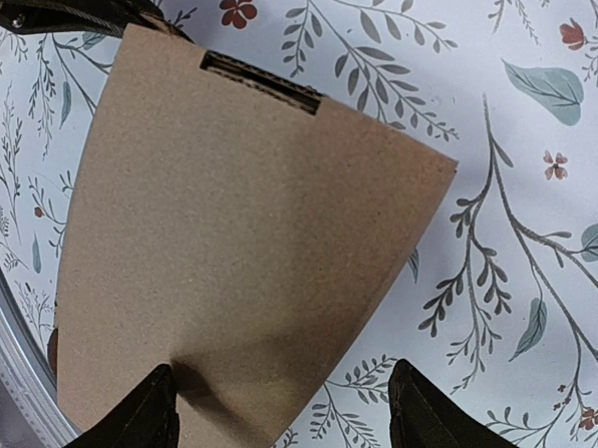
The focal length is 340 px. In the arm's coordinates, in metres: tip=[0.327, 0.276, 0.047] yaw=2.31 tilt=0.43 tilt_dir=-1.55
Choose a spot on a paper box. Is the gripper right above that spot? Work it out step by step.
Paper box: at (249, 214)
Where the gripper would land: (282, 381)
Offset right in the image ≈ -0.002 m
Offset up in the image ≈ 0.052 m
Image right, in the arm's axes = (cos(yaw), sin(yaw)) = (cos(2.31), sin(2.31)) = (-0.674, 0.739)
Image up, in the arm's axes = (-sin(yaw), cos(yaw)) = (-0.739, -0.674)
Move = offset right · image right + offset up · image up = -0.002 · (-0.674, 0.739) + 0.052 · (-0.739, -0.674) = (-0.037, -0.037) m
New position = tip + move = (0.327, 0.276) + (-0.037, -0.037) = (0.290, 0.239) m
Length of the move = √((-0.037)² + (-0.037)²) = 0.052 m
Lined up (within 0.02 m)? 0.052 ≥ 0.02, so no
